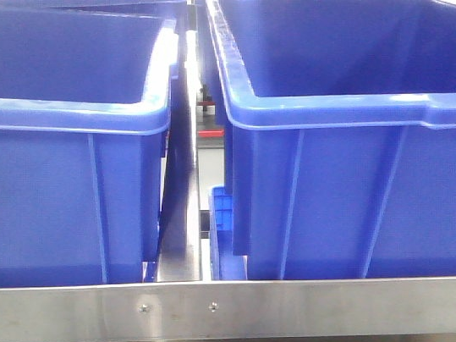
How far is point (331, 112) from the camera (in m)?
0.254
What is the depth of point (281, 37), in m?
0.677
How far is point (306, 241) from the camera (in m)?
0.327
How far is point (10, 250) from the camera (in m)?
0.325
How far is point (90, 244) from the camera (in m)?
0.324
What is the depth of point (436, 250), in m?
0.338
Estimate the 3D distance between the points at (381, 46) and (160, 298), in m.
0.585
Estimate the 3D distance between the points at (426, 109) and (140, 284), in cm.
23.6
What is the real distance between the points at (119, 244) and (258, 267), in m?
0.113
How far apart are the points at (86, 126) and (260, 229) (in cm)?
14.8
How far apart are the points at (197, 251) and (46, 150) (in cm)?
15.4
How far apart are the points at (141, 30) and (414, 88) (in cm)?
43.6
